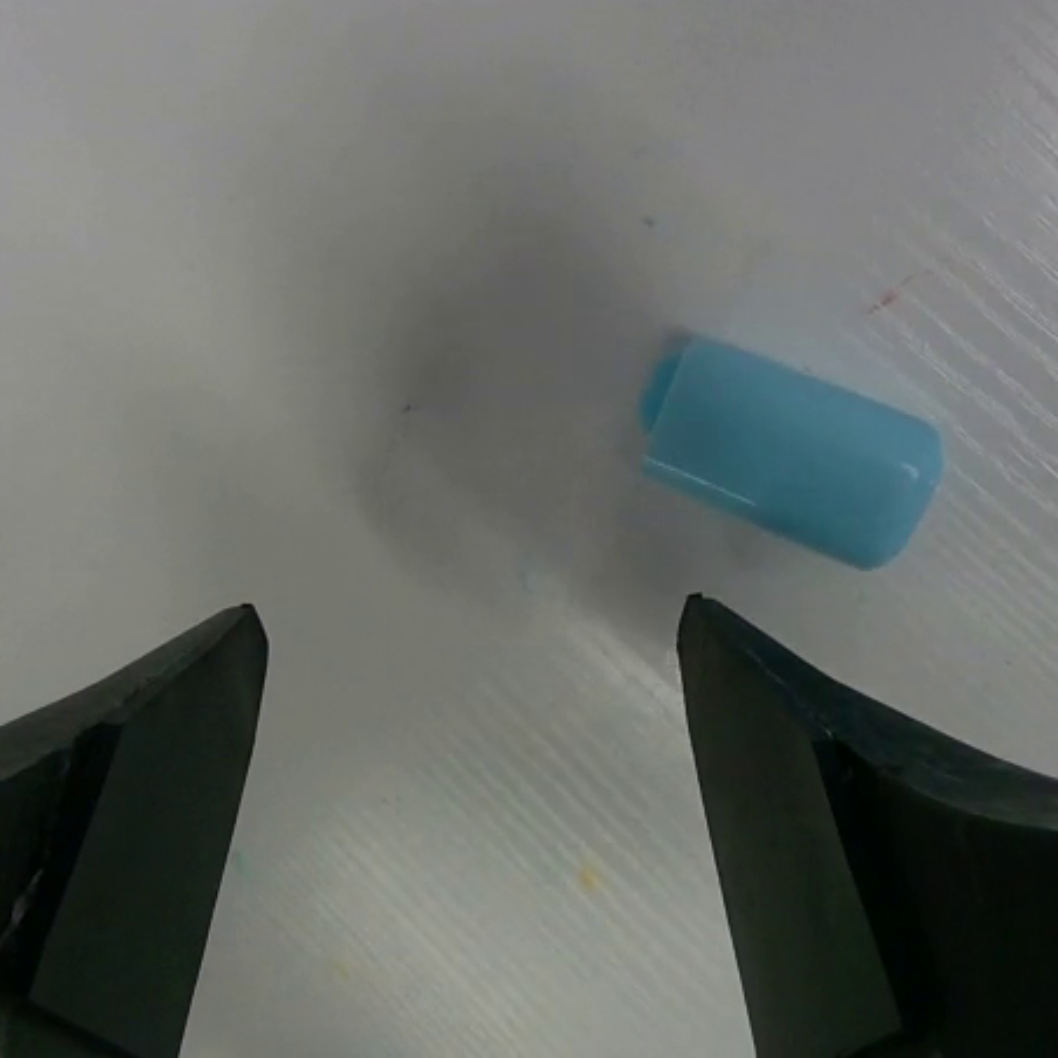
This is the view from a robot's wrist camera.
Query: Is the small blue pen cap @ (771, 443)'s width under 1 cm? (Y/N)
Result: N
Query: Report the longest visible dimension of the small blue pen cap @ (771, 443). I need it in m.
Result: Approximately 0.047 m.
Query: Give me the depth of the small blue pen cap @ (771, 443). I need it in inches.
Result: Maybe 5.3 in.
